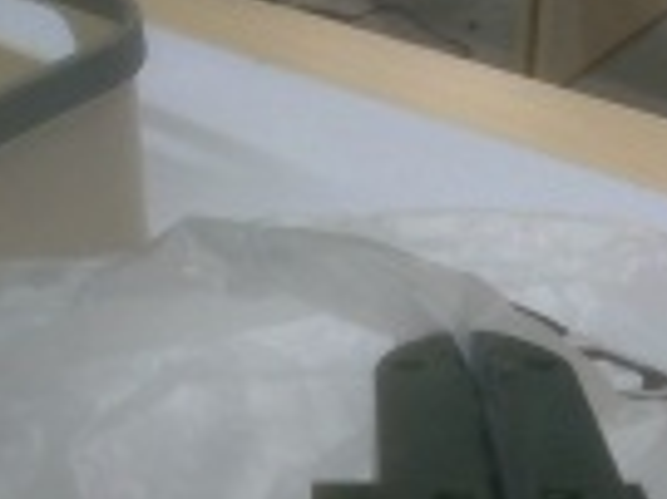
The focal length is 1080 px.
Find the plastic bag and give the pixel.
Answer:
(140, 353)

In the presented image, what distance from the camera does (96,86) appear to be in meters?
0.341

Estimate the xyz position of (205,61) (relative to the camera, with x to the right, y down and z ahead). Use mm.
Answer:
(-62, -91, 538)

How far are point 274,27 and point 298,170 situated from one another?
0.189 metres

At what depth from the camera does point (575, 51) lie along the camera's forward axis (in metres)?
1.986

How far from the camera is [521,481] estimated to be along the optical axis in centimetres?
8.2

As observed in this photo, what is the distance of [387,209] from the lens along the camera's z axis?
16.43 inches

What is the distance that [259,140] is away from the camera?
1.544ft

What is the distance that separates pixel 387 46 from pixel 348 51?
0.076 feet

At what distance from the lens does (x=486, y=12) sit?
91.00 inches

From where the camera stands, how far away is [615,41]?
210.3 centimetres

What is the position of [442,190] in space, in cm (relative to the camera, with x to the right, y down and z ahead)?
(4.3, -2.3, 43.0)

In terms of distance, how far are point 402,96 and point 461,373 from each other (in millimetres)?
439

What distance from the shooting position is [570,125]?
0.512 metres
